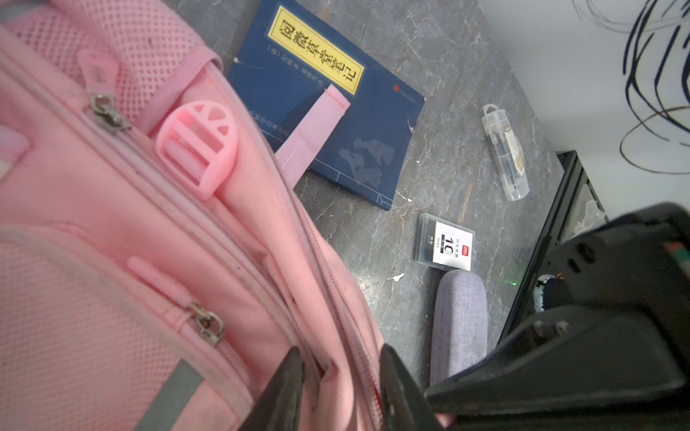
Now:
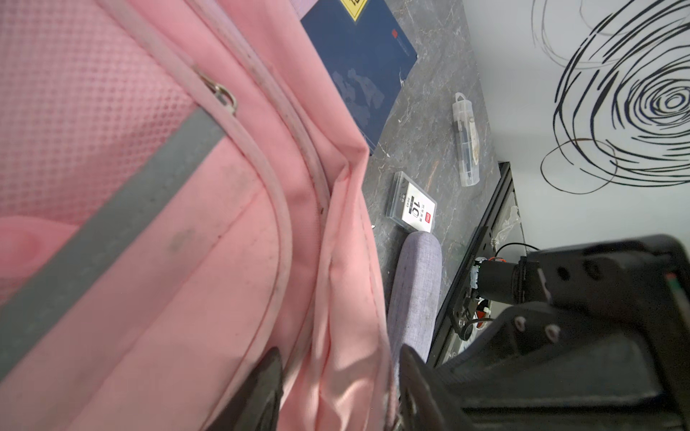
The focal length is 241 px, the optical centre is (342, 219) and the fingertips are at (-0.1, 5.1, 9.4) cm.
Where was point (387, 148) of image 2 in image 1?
[408, 193]
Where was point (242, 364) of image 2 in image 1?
out of view
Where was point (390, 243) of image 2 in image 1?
[425, 286]
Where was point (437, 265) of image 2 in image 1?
[480, 305]
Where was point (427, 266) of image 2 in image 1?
[465, 309]
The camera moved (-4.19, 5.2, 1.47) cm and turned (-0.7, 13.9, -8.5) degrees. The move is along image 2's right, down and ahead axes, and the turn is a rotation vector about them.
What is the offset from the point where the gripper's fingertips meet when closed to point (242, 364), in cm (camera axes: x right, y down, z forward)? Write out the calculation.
In image 1: out of view, so can't triangulate
Depth ≈ 8.6 cm
Right of the camera ≈ -3.6 cm
Down from the camera ≈ 4.8 cm
Offset = (right, down, depth) − fingertips = (-3.6, 4.8, 8.6) − (-0.1, 5.1, 9.4) = (-3.5, -0.3, -0.8) cm
Between the fingers? maybe
